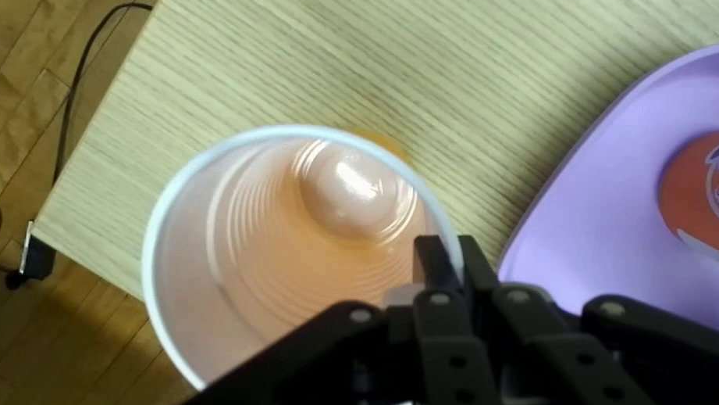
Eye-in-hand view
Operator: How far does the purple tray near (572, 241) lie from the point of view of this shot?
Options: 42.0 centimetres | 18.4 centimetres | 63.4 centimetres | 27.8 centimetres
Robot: 27.8 centimetres
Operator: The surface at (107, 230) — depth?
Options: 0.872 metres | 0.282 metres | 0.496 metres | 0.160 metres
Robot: 0.282 metres
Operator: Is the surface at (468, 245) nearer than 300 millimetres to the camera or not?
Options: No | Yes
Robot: Yes
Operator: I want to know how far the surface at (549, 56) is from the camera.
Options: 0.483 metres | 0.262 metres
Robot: 0.262 metres
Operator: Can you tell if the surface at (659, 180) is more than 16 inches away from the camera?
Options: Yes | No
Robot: No
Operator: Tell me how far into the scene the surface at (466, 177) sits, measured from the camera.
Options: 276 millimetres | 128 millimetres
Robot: 276 millimetres
